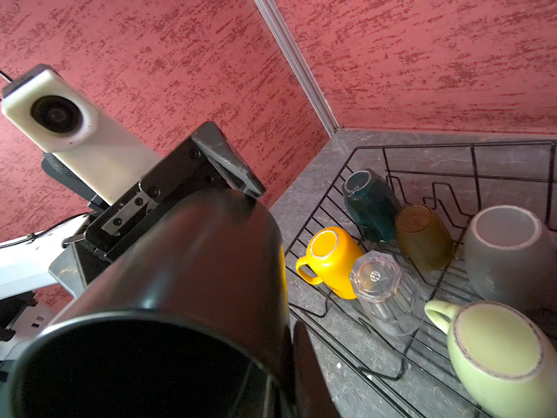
The point at (433, 108) is how far from the camera, in cm? Use a full sentence.
=> By my estimate, the point at (433, 108) is 53.4 centimeters from the camera.
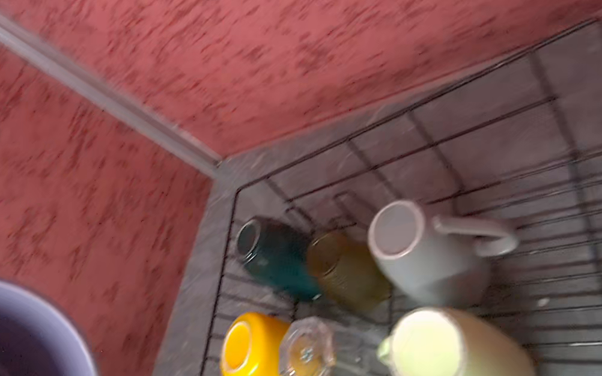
The point at (78, 344) is how far from the camera, in cm? Use a full sentence.
=> By my estimate, the point at (78, 344) is 12.7 centimeters from the camera.
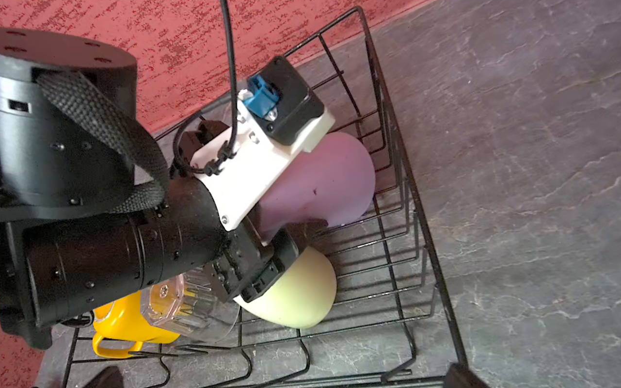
The point at (408, 57) is how far from the camera, in cm? Use a full sentence.
=> By my estimate, the point at (408, 57) is 45.1 centimeters from the camera.
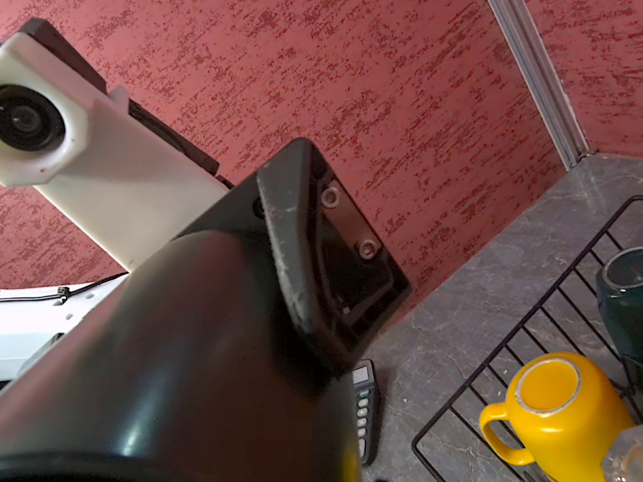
The point at (556, 160) is how far from the camera, in cm? Use a full sentence.
=> By my estimate, the point at (556, 160) is 82.5 centimeters from the camera.
